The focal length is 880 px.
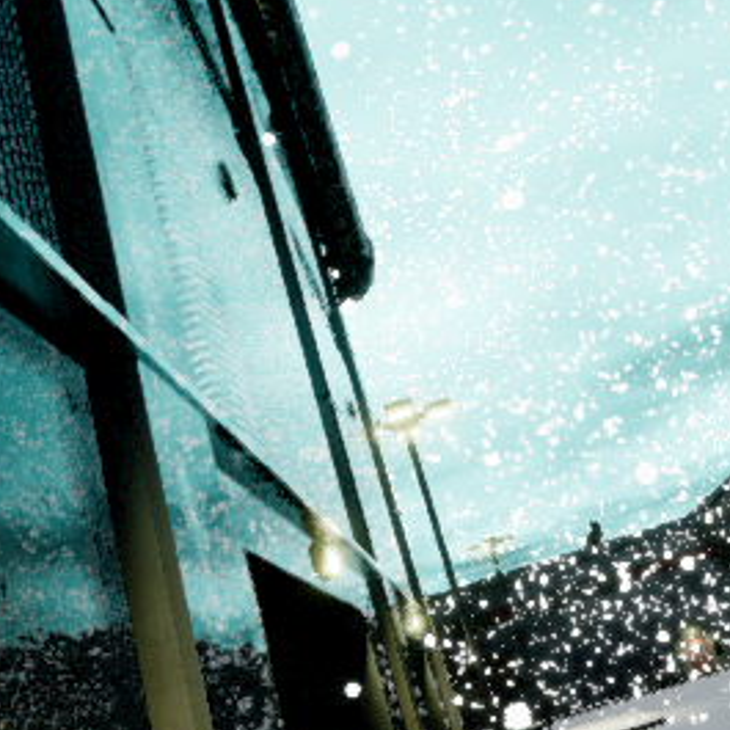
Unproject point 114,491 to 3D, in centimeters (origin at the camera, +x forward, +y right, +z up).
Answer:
(353, -100, -52)

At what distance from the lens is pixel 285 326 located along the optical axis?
11.3m

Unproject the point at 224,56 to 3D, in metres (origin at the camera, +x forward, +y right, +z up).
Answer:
(14.35, -2.20, 4.82)

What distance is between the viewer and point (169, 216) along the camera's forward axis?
21.2 feet

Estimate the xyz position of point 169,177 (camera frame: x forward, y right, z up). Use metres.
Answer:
(6.91, -1.49, 1.41)

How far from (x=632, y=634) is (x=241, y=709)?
65.7 m

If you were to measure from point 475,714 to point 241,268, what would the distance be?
4557 cm

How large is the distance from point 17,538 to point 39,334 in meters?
0.96

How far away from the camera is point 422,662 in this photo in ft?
56.7

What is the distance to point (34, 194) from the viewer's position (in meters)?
3.86

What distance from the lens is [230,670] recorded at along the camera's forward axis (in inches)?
143

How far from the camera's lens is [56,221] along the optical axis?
4.01 m

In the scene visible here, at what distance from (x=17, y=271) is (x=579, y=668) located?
66742 millimetres

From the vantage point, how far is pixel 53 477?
310 cm

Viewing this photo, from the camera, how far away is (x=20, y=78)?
4.18 m

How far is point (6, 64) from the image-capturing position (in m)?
4.06

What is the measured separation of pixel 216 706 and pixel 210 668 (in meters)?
0.15
